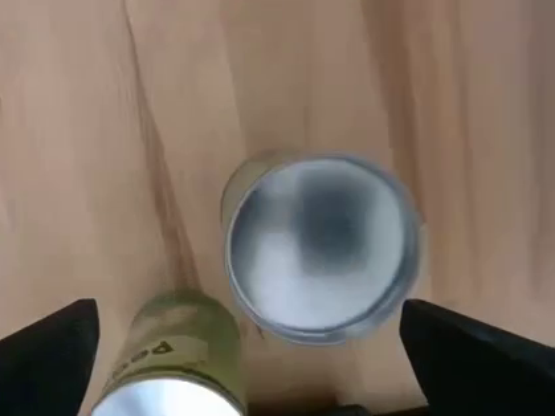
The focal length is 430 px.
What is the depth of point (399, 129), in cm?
23.4
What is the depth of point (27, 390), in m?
0.073
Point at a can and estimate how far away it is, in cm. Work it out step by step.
Location: (319, 217)
Opposite edges: (225, 247), (419, 247)
Apparent size = 419 - 225 = 194 px
Physical size ≈ 6.1 cm
Distance from the camera = focal length × physical size / apparent size = 430 × 6.1 / 194 = 13.5 cm
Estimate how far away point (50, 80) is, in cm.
22.7
